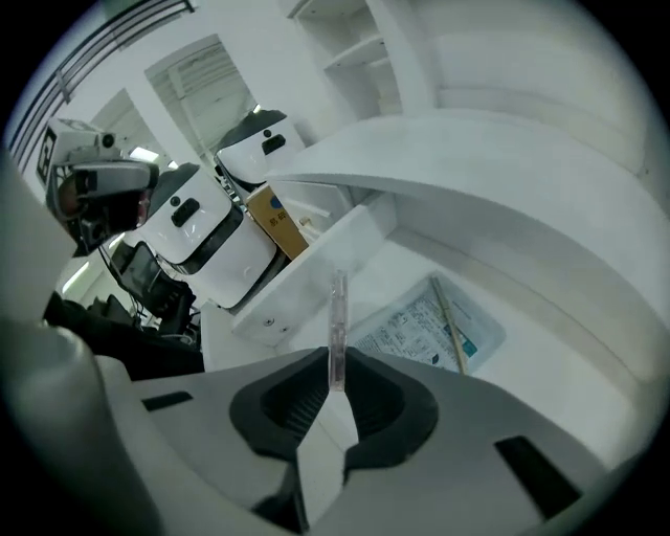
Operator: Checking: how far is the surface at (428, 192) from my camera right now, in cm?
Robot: 10.6 cm.
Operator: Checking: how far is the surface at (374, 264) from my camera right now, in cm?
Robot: 24.0 cm.
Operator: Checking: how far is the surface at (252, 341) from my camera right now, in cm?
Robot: 18.1 cm.
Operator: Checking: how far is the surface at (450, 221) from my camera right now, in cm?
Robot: 17.4 cm.
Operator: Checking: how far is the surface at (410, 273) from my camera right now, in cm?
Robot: 20.5 cm.
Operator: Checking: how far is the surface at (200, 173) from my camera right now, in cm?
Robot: 64.0 cm.
